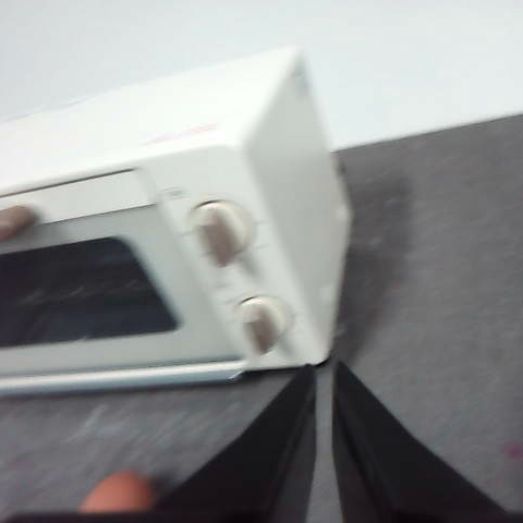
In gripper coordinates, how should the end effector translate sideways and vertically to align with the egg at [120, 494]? You'd move 12cm to the left and 17cm down.
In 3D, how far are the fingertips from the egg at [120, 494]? The egg at [120, 494] is 25cm away.
